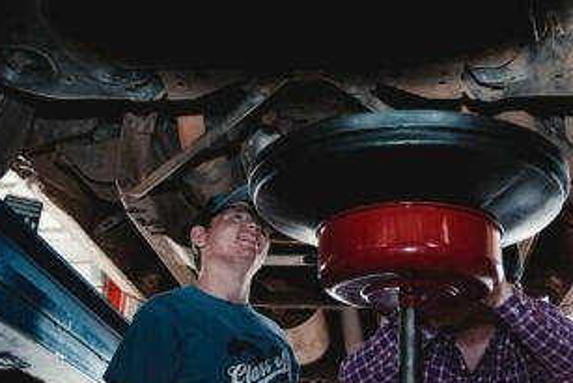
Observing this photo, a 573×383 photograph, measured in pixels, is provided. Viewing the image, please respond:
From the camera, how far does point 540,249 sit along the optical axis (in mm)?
2098

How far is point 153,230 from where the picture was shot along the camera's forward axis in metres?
1.84

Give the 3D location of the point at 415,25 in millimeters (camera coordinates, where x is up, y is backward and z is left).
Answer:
(335, -1619, -260)

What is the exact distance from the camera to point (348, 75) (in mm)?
1558

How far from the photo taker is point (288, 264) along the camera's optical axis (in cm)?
195

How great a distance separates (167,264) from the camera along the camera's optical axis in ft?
6.80

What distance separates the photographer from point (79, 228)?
1.99m

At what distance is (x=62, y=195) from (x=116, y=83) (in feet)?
1.39

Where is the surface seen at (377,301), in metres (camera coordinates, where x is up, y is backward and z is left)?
(-0.11, -0.79, -0.09)

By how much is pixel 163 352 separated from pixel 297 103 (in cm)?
68

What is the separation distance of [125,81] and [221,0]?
0.84 feet

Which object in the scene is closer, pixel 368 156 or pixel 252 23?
pixel 368 156

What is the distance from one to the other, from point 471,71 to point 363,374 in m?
0.70

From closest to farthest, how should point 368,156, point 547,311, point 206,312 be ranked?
point 368,156, point 547,311, point 206,312

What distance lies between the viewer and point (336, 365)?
284 centimetres

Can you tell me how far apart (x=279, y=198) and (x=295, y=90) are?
3.07 feet

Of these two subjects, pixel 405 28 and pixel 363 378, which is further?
pixel 405 28

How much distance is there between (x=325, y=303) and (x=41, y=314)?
100 cm

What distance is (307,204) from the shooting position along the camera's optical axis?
772mm

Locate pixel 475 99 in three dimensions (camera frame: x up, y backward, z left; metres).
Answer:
(0.18, -1.53, -0.36)

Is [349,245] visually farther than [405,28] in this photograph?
No

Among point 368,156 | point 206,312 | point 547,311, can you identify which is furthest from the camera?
point 206,312

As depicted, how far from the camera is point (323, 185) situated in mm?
735
